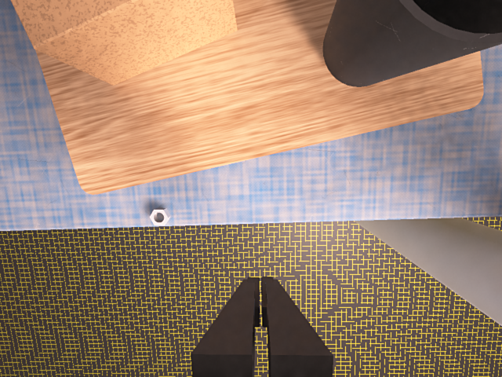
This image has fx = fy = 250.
Which is closer to the end-of-arm tool, the nut or the cup?
(a) the nut
(b) the cup
Answer: (a)
Need to align with the surface at (491, 100): what's my horizontal and vertical correction?
(a) left 17 cm / up 11 cm
(b) right 17 cm / up 11 cm
(c) left 17 cm / down 11 cm
(d) right 17 cm / down 11 cm
Answer: (b)
How far to the side of the end effector does the surface at (202, 5) lie?
(a) left 3 cm
(b) right 3 cm
Answer: (a)
